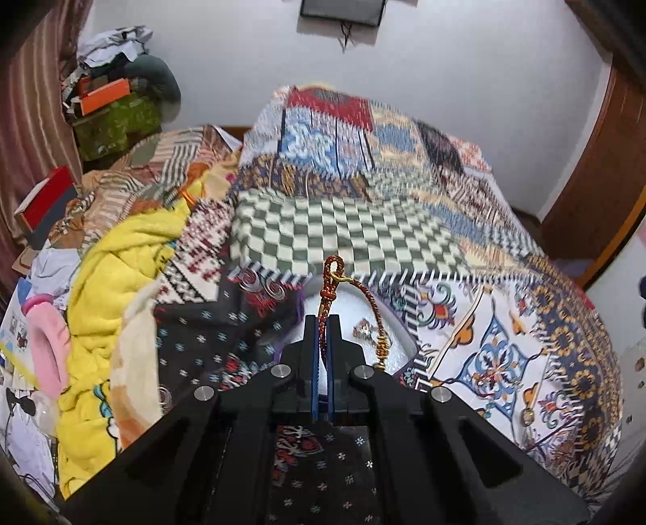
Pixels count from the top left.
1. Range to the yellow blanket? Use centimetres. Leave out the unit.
24
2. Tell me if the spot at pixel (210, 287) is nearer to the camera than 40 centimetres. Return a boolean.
true
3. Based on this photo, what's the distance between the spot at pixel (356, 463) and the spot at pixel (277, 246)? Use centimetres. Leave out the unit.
20
